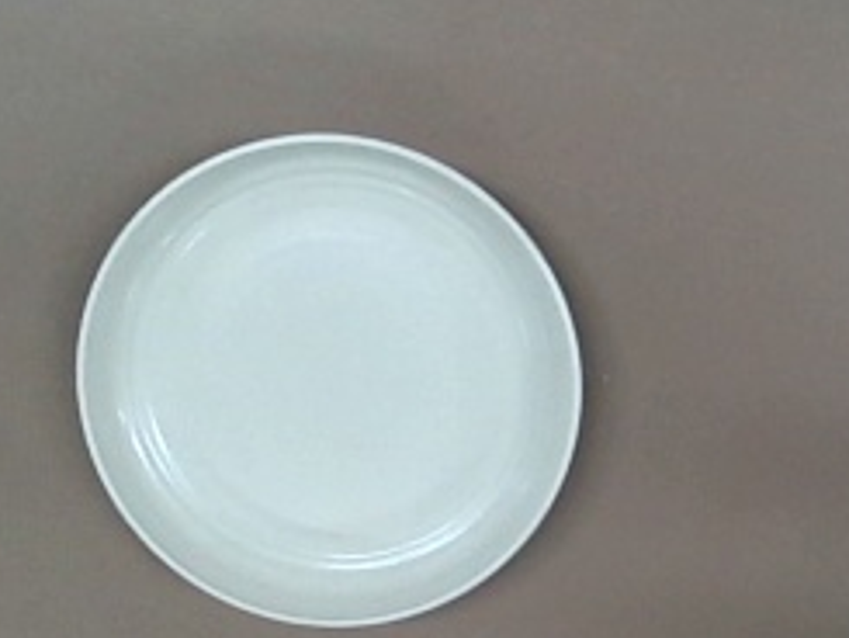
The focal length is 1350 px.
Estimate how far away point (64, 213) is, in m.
0.541
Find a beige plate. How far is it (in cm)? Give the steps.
Position in the image: (330, 379)
Opposite edges: (74, 381), (583, 381)
Span in the image = 583 − 74 = 509 px
Actual span ≈ 20.2 cm
Depth = focal length × actual span ÷ span in the image = 1350 × 20.2 ÷ 509 = 53.6 cm
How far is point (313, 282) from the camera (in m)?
0.540
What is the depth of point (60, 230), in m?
0.542
